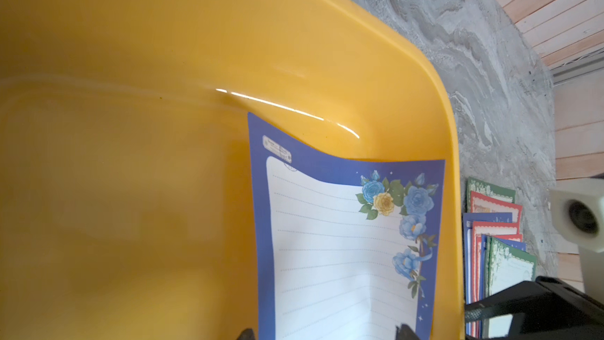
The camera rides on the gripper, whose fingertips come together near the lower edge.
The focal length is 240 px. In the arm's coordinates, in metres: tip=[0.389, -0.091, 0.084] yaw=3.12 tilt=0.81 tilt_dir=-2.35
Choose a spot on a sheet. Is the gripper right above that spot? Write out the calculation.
Sheet: pixel (348, 217)
Where the gripper would land: (271, 299)
Gap right in the picture ≈ 0.058 m
Gap up in the picture ≈ 0.046 m
Picture right, in the arm's axes = (cos(yaw), sin(yaw)) = (cos(3.12), sin(3.12)) = (-1.000, 0.022)
Picture up, in the arm's axes = (-sin(yaw), cos(yaw)) = (-0.022, -1.000)
Move = gap right * picture right + gap up * picture up = 0.058 * (-1.000, 0.022) + 0.046 * (-0.022, -1.000) = (-0.059, -0.045) m
Target = tip + move = (0.389, -0.091) + (-0.059, -0.045) = (0.330, -0.136) m
Length of the move = sqrt((-0.059)^2 + (-0.045)^2) = 0.074 m
Lined up (within 0.02 m)? 0.074 >= 0.02, so no
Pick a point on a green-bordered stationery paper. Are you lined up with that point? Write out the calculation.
Green-bordered stationery paper: pixel (492, 191)
Where the gripper would land: (271, 299)
Gap right in the picture ≈ 0.342 m
Gap up in the picture ≈ 0.085 m
Picture right, in the arm's axes = (cos(yaw), sin(yaw)) = (cos(3.12), sin(3.12)) = (-1.000, 0.022)
Picture up, in the arm's axes = (-sin(yaw), cos(yaw)) = (-0.022, -1.000)
Move = gap right * picture right + gap up * picture up = 0.342 * (-1.000, 0.022) + 0.085 * (-0.022, -1.000) = (-0.344, -0.077) m
Target = tip + move = (0.389, -0.091) + (-0.344, -0.077) = (0.045, -0.168) m
Length of the move = sqrt((-0.344)^2 + (-0.077)^2) = 0.353 m
Lined up (within 0.02 m)? 0.353 >= 0.02, so no
